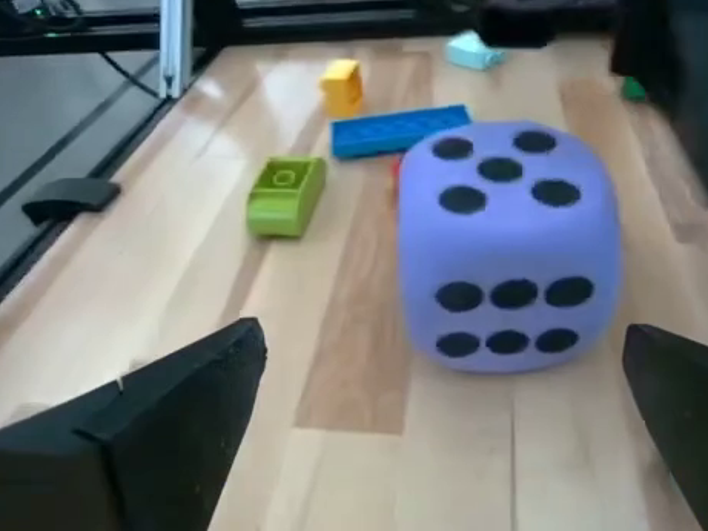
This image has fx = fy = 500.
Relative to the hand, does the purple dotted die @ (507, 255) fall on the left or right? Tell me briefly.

Right, no doubt.

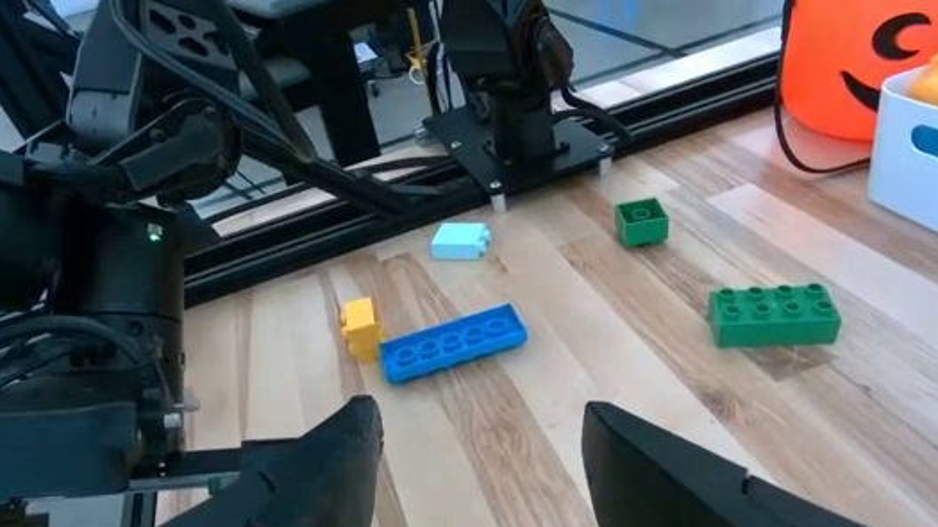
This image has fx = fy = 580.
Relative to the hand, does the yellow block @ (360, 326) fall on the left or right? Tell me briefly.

Left, no doubt.

